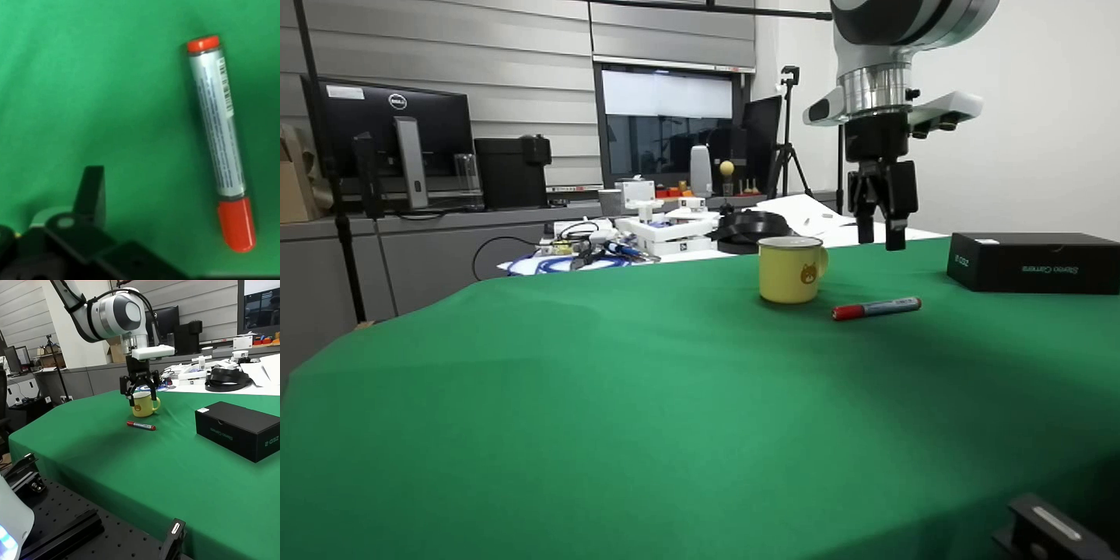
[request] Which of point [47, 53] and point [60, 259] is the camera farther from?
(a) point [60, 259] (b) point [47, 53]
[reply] b
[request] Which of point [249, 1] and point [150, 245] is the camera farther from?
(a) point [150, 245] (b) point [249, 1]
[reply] a
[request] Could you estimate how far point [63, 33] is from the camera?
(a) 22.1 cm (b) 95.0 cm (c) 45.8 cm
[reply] a
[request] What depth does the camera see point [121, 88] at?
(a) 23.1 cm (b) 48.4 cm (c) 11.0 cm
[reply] a
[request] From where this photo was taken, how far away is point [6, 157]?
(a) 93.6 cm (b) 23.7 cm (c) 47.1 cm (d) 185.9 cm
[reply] b
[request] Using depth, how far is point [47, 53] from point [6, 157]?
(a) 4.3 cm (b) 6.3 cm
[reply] b
